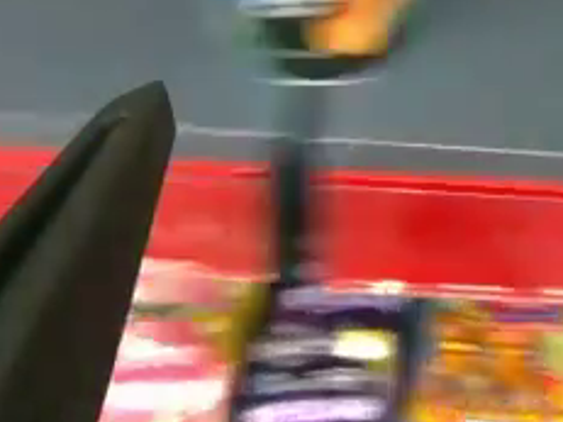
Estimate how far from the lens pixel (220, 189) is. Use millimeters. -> 258 mm
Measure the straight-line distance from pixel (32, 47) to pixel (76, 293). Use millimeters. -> 211 mm
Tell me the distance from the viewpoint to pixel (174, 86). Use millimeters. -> 273 mm
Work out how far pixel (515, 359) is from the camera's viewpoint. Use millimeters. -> 598 mm
